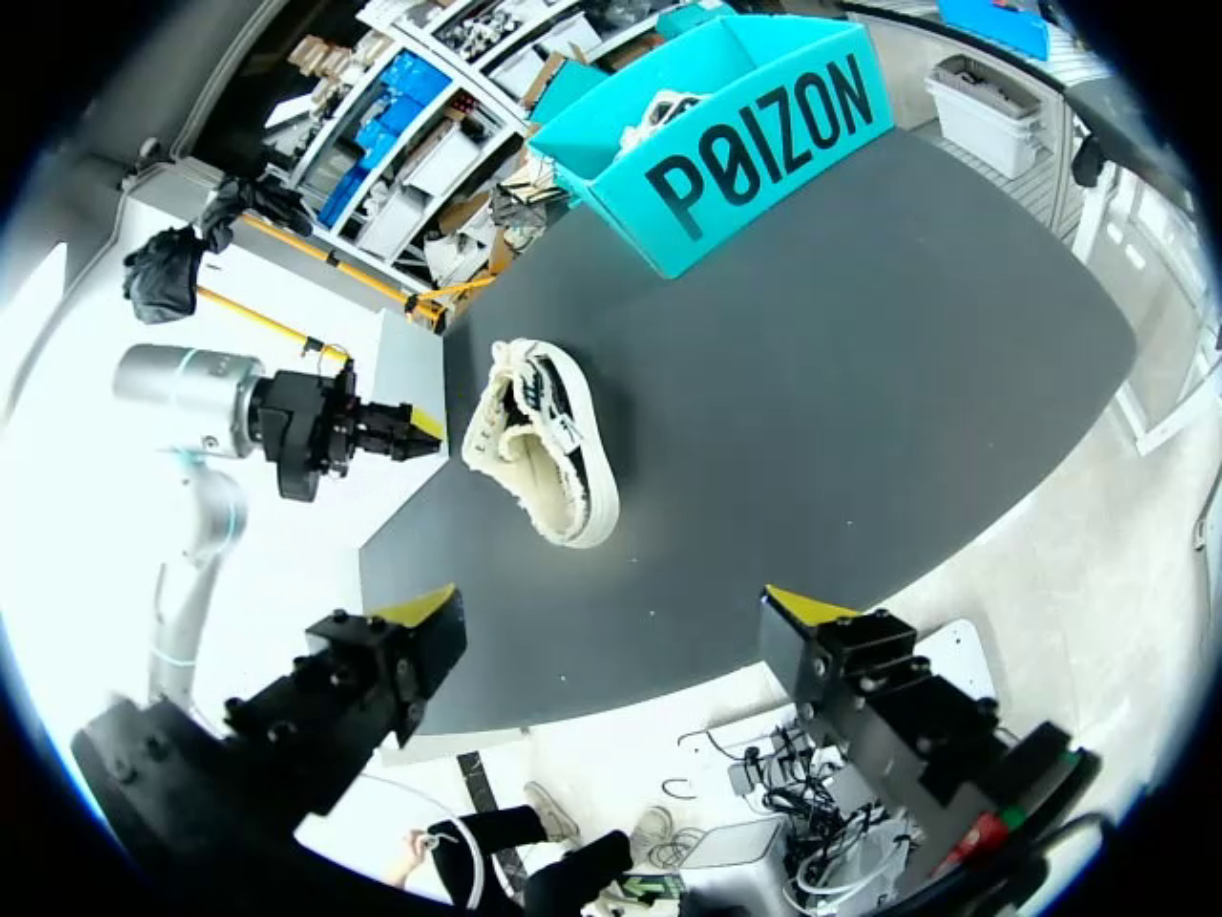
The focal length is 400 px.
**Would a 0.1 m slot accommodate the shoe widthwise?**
no

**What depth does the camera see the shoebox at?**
Maybe 0.307 m.

